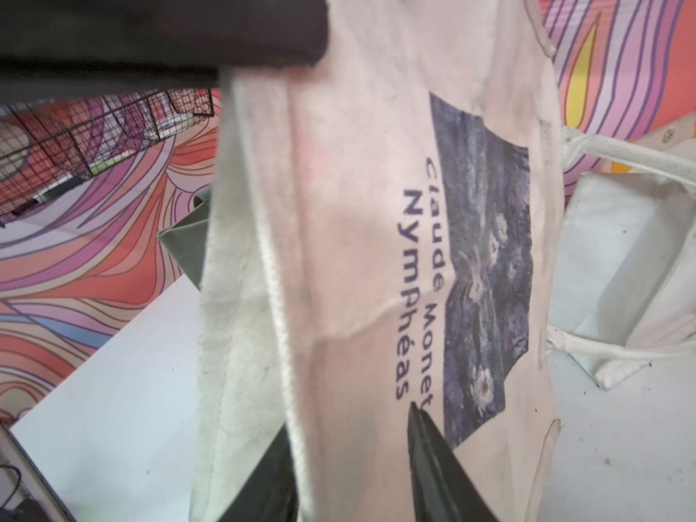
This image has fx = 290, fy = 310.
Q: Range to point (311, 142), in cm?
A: 7.2 centimeters
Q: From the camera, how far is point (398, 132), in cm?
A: 9.6 centimeters
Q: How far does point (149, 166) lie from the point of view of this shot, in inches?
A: 25.3 inches
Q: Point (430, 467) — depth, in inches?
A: 2.7 inches
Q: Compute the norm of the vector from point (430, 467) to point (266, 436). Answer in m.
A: 0.045 meters
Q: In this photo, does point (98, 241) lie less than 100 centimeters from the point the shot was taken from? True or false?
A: true
